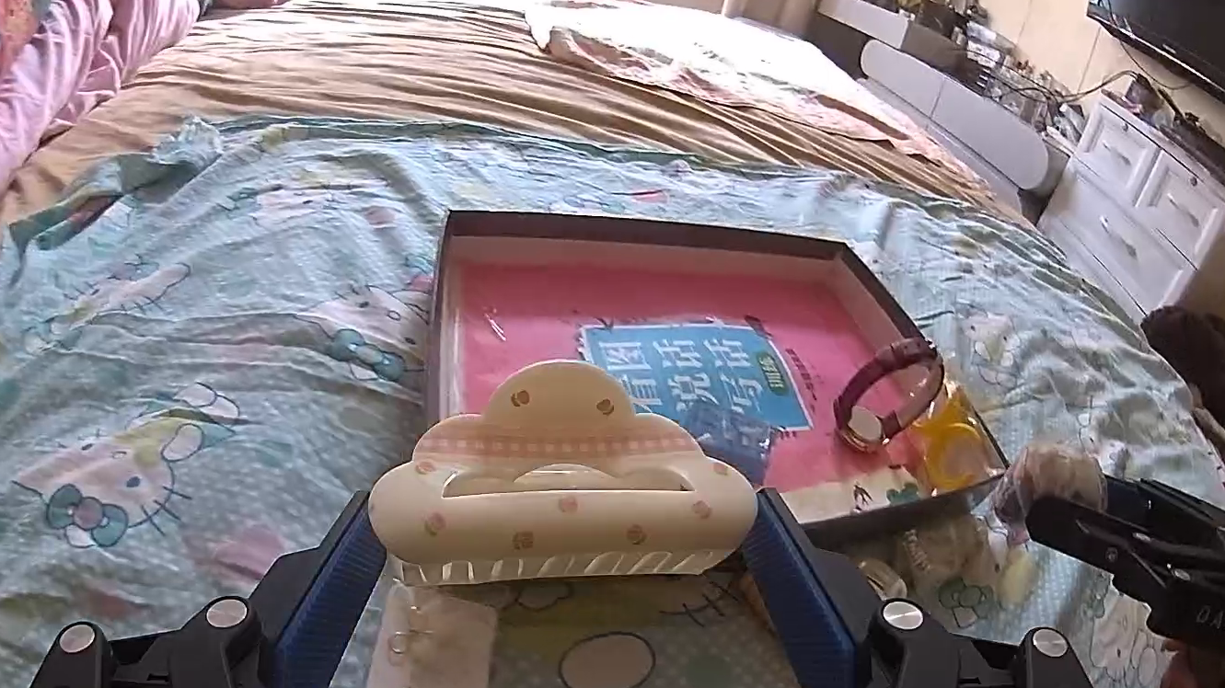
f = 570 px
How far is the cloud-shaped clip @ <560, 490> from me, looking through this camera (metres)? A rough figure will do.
0.10 m

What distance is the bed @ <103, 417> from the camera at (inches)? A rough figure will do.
9 in

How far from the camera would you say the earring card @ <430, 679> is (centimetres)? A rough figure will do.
16 cm

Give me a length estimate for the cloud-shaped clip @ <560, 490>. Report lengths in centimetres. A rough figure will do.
7 cm

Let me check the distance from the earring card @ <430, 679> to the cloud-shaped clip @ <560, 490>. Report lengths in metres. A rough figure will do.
0.11 m

